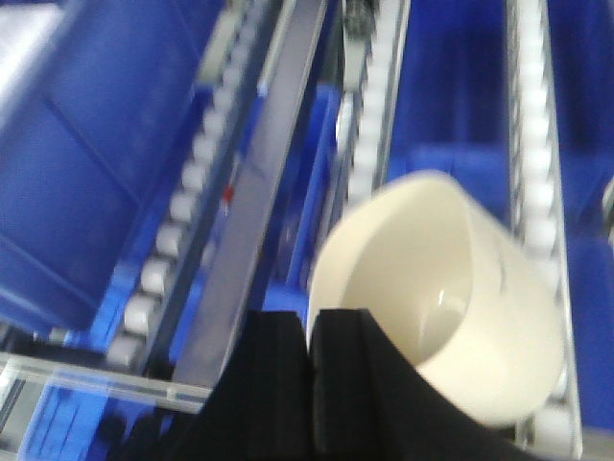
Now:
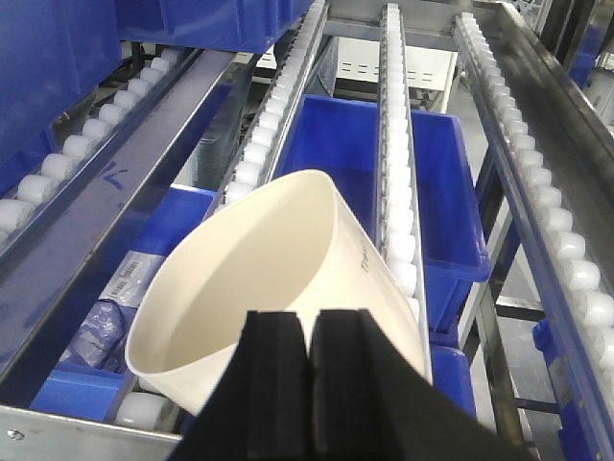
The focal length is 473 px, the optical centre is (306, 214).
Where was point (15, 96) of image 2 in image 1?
[155, 96]
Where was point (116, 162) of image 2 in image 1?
[255, 150]
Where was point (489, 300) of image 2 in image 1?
out of view
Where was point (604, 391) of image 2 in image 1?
out of view
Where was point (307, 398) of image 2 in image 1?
on the gripper
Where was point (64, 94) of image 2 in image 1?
[190, 71]
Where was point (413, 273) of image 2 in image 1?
[558, 222]
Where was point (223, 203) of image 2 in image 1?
[354, 166]
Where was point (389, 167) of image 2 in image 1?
[524, 86]
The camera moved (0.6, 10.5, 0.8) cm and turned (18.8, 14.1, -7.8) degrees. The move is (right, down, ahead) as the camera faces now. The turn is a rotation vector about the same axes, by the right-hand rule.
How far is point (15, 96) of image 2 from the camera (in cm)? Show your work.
Match in image 1: (155, 96)
Lens distortion: small
With the camera's turn undone = (155, 96) rotated by (-18.8, -14.1, 7.8) degrees = (30, 220)
Parallax in y = 220 - 96 = 124 px
Pixels from centre = 220 - 214 = 6 px
Depth = (focal length * move down - pixels from centre * move ahead) / parallax = (473 * 10.5 - 6 * 0.8) / 124 = (4966.5 - 4.8) / 124 = 4961.7 / 124 = 40.0 cm
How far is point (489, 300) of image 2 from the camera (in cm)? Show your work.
Match in image 1: out of view, so can't triangulate
Depth ≈ 101.9 cm
